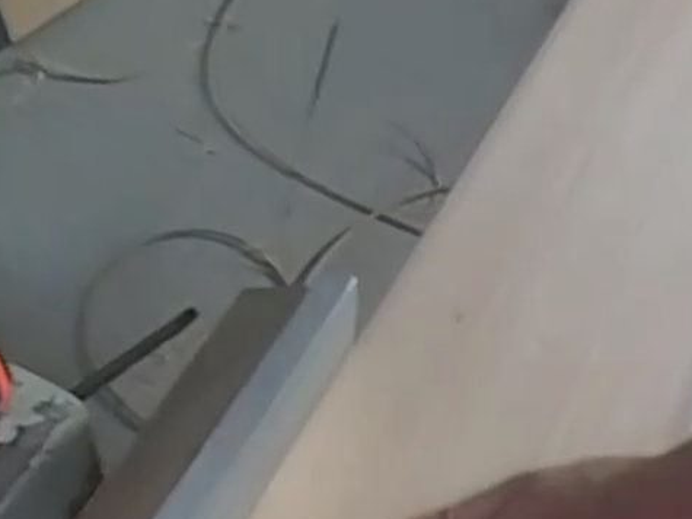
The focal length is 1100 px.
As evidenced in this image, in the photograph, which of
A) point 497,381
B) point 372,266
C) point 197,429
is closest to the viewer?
point 197,429

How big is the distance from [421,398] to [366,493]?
51 mm

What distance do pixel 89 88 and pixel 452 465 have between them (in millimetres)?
1805

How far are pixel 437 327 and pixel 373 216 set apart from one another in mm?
1406

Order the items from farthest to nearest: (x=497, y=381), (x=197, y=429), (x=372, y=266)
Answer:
1. (x=372, y=266)
2. (x=497, y=381)
3. (x=197, y=429)

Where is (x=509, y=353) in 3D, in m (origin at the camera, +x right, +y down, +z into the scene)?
(0.079, 0.046, 0.536)

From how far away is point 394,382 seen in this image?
50.1 centimetres

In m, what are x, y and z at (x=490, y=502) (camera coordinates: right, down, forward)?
(0.058, 0.097, 0.441)

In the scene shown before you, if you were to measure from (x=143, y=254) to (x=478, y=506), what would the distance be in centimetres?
145.7

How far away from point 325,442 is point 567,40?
0.296 meters

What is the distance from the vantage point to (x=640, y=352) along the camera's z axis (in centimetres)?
55.9

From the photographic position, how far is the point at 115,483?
468 mm

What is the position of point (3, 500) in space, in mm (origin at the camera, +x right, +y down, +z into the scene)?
(-146, 103, 459)

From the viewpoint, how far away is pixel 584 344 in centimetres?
55.7

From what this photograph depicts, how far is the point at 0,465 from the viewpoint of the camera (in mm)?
459

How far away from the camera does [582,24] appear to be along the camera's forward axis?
0.656 m

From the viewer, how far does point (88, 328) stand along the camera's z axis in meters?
1.885

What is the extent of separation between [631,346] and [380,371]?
141 mm

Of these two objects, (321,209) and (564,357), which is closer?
(564,357)

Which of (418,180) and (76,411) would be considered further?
(418,180)

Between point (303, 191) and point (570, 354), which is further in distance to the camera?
point (303, 191)

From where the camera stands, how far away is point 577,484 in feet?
1.418

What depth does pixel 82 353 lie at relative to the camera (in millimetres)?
1903
